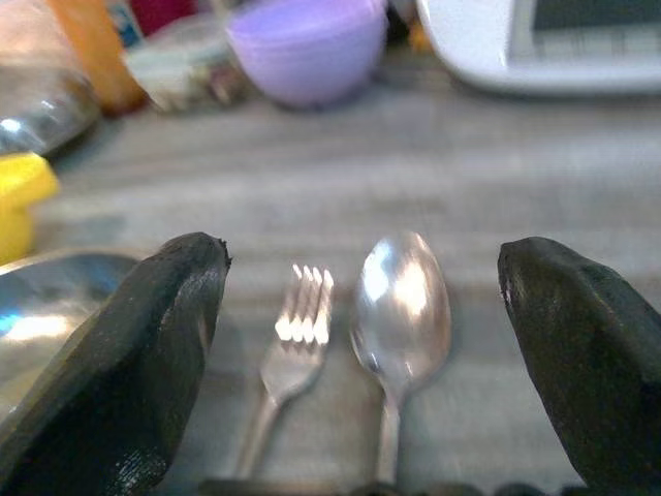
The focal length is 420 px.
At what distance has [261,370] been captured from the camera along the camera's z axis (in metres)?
0.164

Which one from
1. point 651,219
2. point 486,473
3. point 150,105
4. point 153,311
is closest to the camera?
point 153,311

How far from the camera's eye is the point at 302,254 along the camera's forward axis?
22.8cm

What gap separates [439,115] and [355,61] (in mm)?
81

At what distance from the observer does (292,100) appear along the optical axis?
334mm

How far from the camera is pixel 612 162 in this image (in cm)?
25.0

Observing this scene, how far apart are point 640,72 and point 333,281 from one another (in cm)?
24.0

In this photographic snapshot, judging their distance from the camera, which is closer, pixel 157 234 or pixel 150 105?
pixel 157 234

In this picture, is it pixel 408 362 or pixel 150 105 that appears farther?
pixel 150 105

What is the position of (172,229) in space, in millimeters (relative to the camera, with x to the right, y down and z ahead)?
(-102, -9, 269)

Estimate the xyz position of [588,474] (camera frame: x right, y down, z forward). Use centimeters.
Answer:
(4.3, 3.8, 6.9)

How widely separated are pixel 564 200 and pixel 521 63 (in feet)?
0.380

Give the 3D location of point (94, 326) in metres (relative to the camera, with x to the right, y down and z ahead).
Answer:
(-0.036, 0.013, 0.064)

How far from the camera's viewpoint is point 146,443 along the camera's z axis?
63 millimetres

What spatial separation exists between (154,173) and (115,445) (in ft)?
1.040

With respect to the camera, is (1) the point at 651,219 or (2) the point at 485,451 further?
(1) the point at 651,219

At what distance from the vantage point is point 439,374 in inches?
6.12

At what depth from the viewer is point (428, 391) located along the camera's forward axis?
15.1 cm

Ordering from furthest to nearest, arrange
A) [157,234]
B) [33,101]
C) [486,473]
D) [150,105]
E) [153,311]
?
[150,105]
[33,101]
[157,234]
[486,473]
[153,311]

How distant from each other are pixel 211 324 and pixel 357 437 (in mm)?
82

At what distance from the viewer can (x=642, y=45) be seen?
0.262m

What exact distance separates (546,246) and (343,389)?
0.317 ft

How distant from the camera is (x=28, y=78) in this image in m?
0.383
